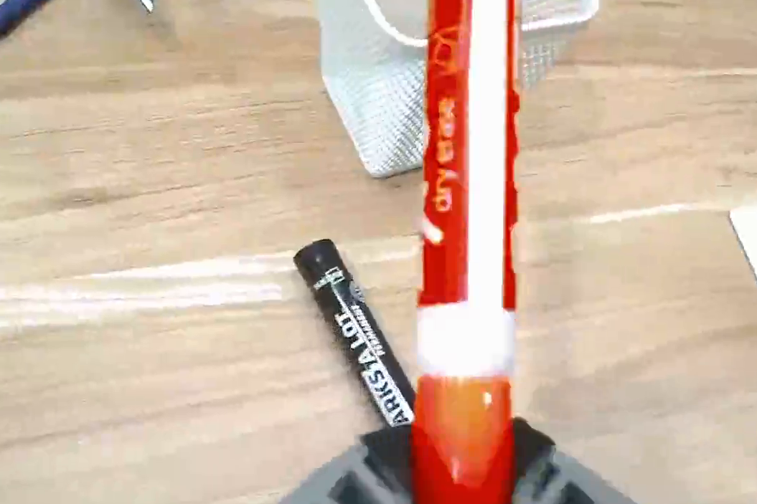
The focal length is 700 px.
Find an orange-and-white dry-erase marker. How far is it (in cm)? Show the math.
Pixel: (471, 102)
Edges: (421, 218), (514, 220)
Apparent size = sqrt((514 - 421)**2 + (220 - 218)**2) = 93 px
Actual size ~ 1.5 cm
Depth = focal length * actual size / apparent size = 700 * 1.5 / 93 = 11.3 cm
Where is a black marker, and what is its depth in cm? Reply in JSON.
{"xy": [337, 295], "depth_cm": 28.8}
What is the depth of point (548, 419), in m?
0.307
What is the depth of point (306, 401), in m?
0.284
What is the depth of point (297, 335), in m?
0.296
